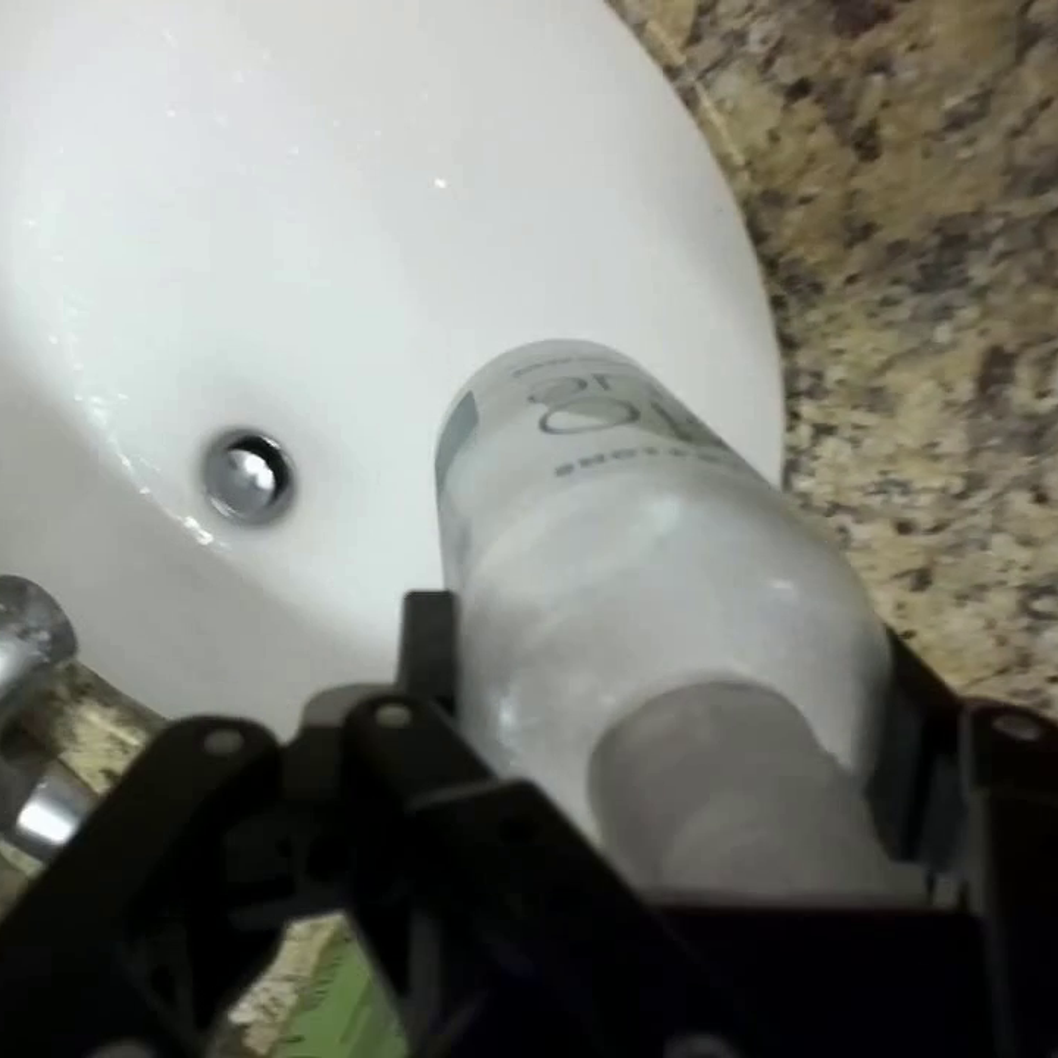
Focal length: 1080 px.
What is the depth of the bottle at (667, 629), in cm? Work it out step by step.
Real size ≈ 5.5 cm
Edge pixels: (457, 650), (873, 609)
Size in pixels = √((873 − 457)² + (650 − 609)²) = 418 px
Distance = focal length × real size / size in pixels = 1080 × 5.5 / 418 = 14.2 cm
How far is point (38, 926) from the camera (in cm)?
8.7
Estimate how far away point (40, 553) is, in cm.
46.8
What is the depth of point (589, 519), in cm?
14.6
